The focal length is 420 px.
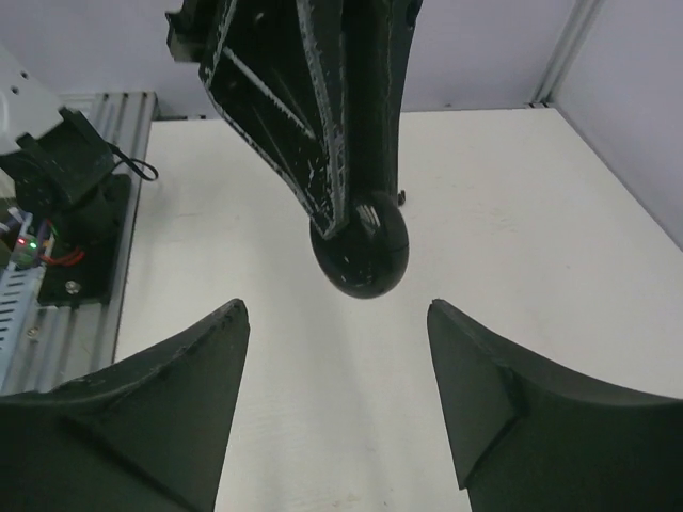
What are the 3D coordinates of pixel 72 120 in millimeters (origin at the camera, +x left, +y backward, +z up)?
(253, -383, 130)

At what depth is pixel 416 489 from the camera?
0.35 meters

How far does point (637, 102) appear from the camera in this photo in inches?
24.64

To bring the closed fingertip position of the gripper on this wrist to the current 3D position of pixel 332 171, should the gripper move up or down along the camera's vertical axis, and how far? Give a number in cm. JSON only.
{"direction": "up", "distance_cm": 4.8}

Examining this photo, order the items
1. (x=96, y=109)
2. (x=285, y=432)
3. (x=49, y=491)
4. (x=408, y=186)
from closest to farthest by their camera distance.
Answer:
(x=49, y=491), (x=285, y=432), (x=408, y=186), (x=96, y=109)

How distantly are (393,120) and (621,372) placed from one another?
16.68 inches

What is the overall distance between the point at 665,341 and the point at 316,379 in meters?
0.39

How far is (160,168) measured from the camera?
56.6 cm

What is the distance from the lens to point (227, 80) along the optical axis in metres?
0.16

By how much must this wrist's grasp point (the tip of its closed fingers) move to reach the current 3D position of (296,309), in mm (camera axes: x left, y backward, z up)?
(49, -296, -37)

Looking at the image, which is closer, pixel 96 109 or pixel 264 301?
pixel 264 301

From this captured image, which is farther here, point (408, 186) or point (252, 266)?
point (408, 186)

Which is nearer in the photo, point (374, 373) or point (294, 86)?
point (294, 86)

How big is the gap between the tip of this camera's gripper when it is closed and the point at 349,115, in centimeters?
7.1

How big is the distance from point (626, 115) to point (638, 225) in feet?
0.63

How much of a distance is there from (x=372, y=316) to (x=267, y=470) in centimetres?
18.2

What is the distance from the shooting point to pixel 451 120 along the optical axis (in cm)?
70.0

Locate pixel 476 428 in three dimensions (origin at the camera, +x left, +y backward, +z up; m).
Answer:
(-0.032, -0.099, -0.041)

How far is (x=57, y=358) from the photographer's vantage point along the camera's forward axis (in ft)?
1.29

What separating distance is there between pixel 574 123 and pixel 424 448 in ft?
2.15

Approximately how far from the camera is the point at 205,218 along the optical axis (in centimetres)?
51.7

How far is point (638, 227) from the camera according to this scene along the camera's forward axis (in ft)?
1.89

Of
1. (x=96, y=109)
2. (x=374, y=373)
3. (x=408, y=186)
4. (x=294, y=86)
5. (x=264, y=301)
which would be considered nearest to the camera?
(x=294, y=86)

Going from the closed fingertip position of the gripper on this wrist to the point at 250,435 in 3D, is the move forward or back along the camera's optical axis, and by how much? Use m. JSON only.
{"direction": "forward", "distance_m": 0.213}

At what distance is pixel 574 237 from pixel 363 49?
20.02 inches

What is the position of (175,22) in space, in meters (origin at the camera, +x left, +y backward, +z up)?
(0.063, -0.155, 0.089)

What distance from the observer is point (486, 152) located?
25.68 inches
